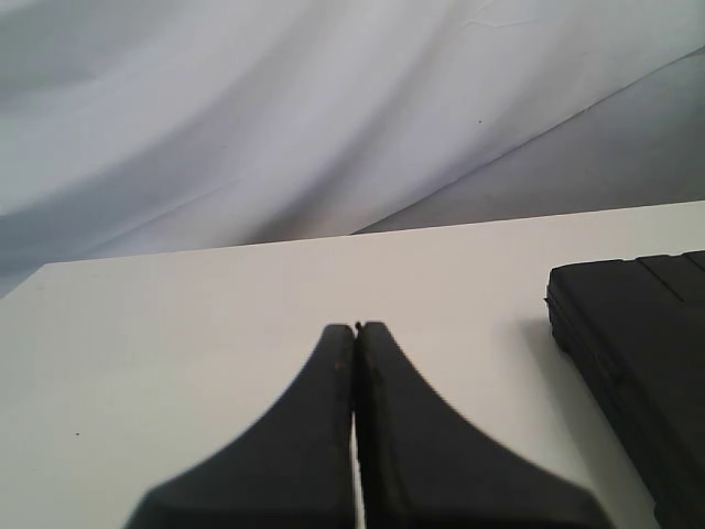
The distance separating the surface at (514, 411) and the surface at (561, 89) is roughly 67.5 centimeters.
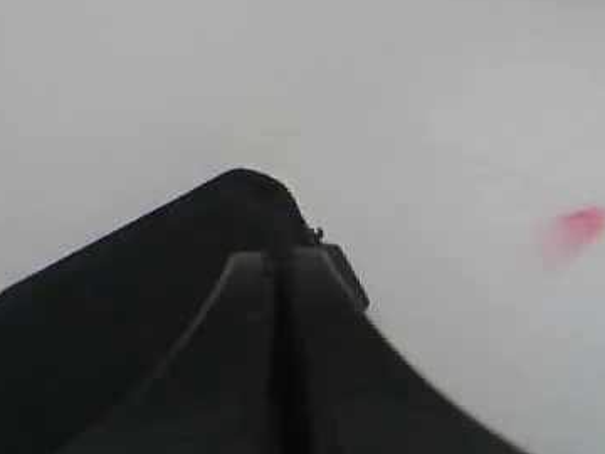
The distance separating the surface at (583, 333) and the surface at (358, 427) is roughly 24.6 centimeters.
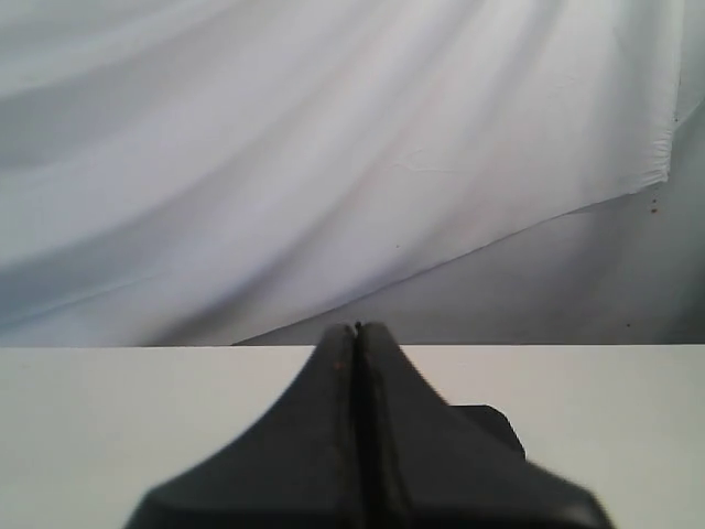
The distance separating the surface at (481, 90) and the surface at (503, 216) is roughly 24.5 centimeters.
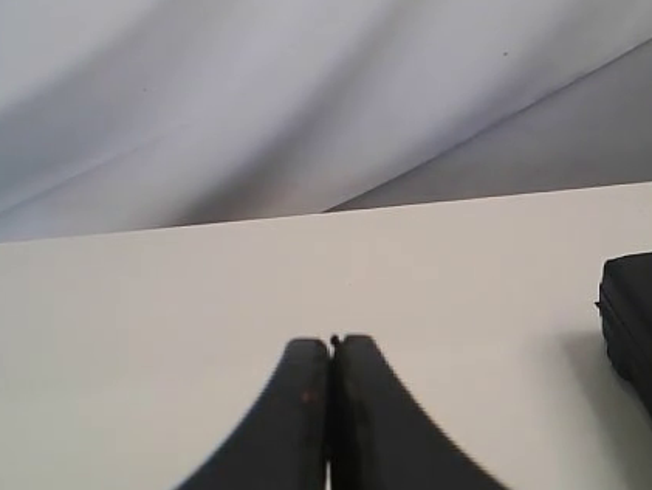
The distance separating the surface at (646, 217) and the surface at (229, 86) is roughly 51.6 centimeters.
